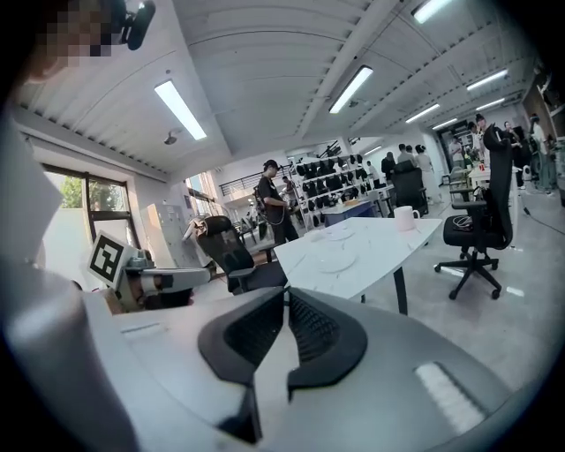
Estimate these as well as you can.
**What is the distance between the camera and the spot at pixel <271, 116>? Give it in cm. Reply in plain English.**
The spot at pixel <271, 116> appears at a camera distance of 236.0 centimetres.

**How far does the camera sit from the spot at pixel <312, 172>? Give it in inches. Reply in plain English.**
In camera coordinates, the spot at pixel <312, 172> has a depth of 118.3 inches.

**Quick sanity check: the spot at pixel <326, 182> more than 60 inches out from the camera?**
yes

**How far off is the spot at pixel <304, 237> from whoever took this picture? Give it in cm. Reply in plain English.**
Looking through the camera, the spot at pixel <304, 237> is about 94.7 centimetres away.

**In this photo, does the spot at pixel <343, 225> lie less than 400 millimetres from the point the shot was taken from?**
no

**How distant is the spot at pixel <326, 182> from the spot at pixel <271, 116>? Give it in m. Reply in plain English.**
Straight-line distance, the spot at pixel <271, 116> to the spot at pixel <326, 182>: 1.919 metres.

